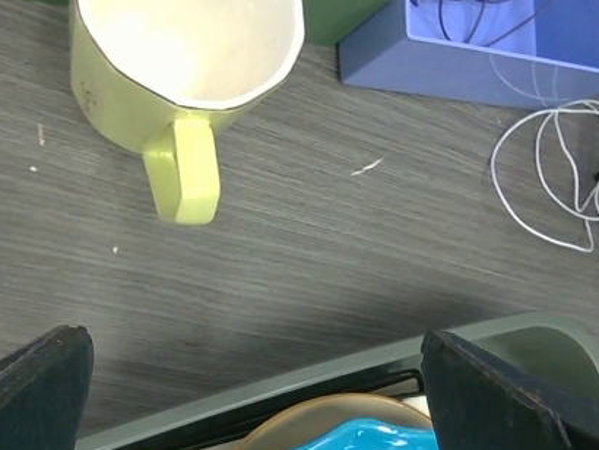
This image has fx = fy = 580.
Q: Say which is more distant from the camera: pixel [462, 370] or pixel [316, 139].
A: Pixel [316, 139].
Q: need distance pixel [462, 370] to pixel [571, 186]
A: 0.353 m.
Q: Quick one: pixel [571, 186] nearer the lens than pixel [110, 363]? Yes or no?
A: No.
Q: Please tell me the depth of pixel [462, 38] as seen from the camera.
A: 0.395 m.
